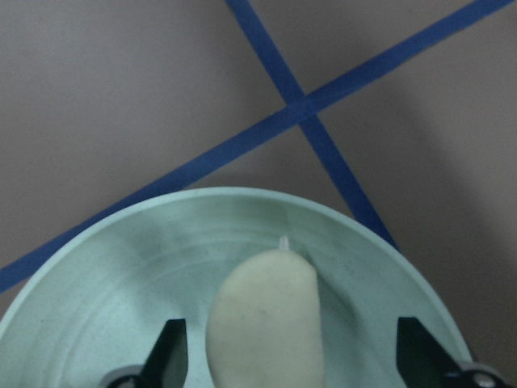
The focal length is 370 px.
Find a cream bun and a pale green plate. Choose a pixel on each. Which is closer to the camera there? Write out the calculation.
Cream bun: at (266, 319), depth: about 13.2 cm
Pale green plate: at (97, 299), depth: about 16.3 cm
Depths: 13.2 < 16.3
Closer to the camera: cream bun
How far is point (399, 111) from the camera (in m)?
0.177
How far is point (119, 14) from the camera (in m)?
0.182
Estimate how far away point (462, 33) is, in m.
0.180
